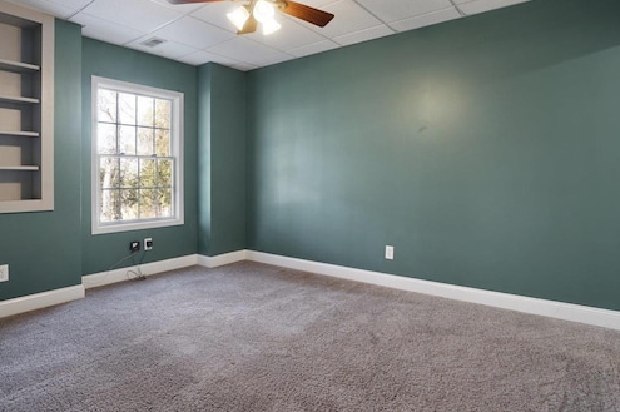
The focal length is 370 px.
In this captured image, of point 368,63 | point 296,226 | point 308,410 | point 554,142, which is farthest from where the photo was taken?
point 296,226

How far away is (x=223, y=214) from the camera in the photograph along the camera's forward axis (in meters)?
4.85

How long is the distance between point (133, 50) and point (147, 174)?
1400 mm

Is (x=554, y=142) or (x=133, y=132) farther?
(x=133, y=132)

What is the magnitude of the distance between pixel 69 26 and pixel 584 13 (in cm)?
434

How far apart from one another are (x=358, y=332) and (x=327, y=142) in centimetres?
227

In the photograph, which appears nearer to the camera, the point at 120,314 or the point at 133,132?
the point at 120,314

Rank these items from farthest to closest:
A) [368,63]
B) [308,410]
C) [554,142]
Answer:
[368,63]
[554,142]
[308,410]

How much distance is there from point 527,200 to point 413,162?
1.05m

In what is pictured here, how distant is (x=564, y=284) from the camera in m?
2.95

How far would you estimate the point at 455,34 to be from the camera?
11.0 ft

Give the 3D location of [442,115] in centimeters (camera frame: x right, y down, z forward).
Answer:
(125, -85, 347)

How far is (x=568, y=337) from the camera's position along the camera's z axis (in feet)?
8.69

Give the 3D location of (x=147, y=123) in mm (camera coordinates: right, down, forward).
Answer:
(-1919, -982, 4400)

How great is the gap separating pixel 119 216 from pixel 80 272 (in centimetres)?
79

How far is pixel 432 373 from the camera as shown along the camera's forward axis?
2203mm

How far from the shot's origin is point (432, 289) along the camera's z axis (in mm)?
3602

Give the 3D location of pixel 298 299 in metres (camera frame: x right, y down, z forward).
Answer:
(-0.10, 0.86, 3.50)

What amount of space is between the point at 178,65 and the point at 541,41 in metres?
3.86

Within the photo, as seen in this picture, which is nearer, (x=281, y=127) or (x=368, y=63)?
(x=368, y=63)

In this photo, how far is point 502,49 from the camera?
10.2 feet

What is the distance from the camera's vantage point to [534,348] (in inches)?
98.1

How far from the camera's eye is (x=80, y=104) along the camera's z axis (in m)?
3.55
